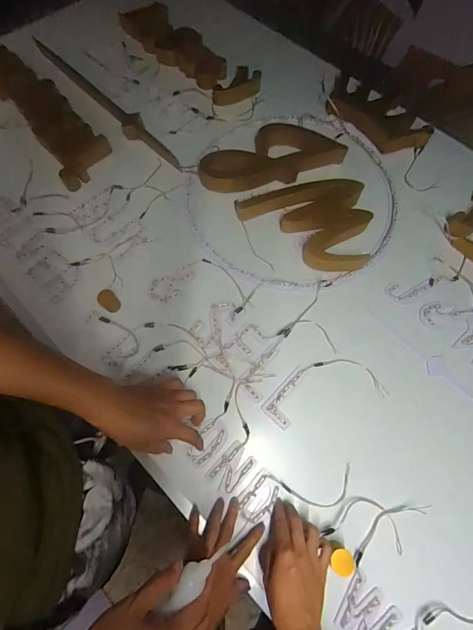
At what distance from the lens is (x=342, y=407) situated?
0.584m

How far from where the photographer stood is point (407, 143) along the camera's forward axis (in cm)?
79.2

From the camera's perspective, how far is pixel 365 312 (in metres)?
0.643

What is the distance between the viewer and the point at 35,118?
30.67 inches

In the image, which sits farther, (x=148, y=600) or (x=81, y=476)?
(x=81, y=476)

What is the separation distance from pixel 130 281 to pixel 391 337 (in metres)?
0.541

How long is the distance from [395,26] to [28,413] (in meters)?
2.051

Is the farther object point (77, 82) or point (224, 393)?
point (77, 82)

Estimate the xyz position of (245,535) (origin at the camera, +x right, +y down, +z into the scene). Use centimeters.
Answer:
(1.3, 34.8, 49.7)

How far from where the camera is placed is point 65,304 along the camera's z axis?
63.0cm

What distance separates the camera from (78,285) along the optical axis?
644mm

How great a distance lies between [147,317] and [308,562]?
47.6 cm

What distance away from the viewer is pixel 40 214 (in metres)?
0.698

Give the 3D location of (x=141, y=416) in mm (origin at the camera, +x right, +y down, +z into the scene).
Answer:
(-127, 136, 421)

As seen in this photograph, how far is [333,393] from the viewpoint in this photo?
1.937 ft

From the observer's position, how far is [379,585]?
48.5 centimetres

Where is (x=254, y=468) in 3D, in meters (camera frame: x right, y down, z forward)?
(0.031, 0.261, 0.536)

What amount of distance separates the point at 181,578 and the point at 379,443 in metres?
0.389

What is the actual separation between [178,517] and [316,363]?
770mm

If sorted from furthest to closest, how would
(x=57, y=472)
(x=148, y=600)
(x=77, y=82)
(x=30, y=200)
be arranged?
(x=77, y=82), (x=30, y=200), (x=57, y=472), (x=148, y=600)

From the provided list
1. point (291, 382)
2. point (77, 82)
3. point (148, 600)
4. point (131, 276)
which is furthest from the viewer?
point (77, 82)

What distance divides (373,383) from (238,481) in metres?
0.301

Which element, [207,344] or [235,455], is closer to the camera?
[235,455]
